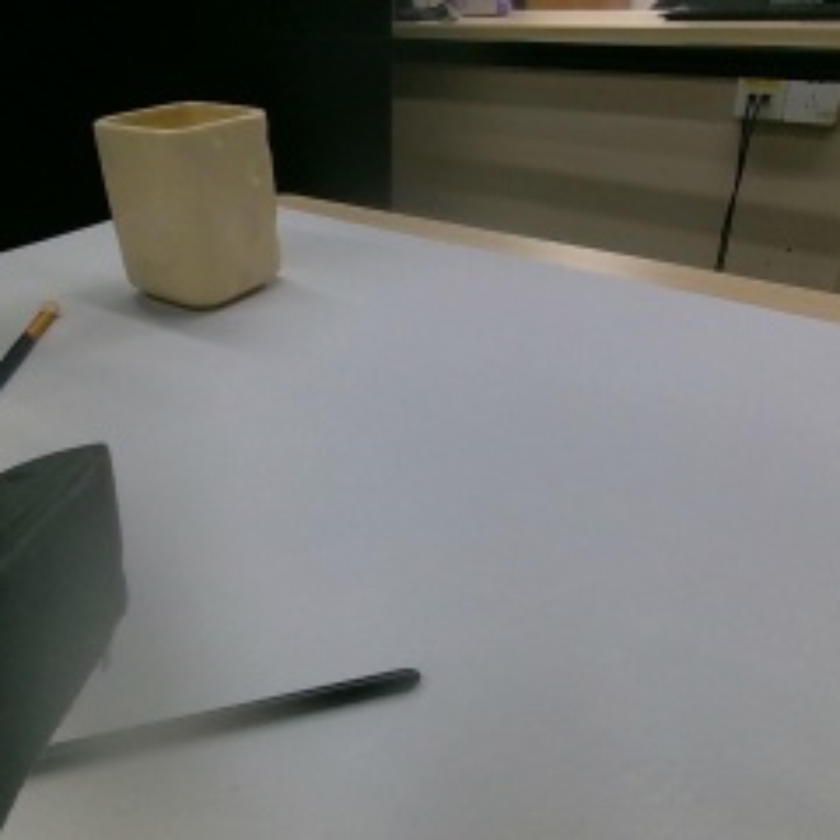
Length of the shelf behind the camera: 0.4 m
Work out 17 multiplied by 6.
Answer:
17 multiplied by 6 is 102.
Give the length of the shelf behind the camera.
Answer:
The shelf behind the camera is 0.4 m long.
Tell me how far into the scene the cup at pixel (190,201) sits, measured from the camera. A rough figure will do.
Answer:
44 cm
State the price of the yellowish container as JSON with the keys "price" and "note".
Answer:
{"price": null, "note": "The price can't be told from the photo."}
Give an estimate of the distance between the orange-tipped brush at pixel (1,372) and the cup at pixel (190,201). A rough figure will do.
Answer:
14 cm
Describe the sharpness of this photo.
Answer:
The photo is rather soft and slightly blurry, with little fine detail.
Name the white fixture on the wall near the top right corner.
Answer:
An electrical power outlet
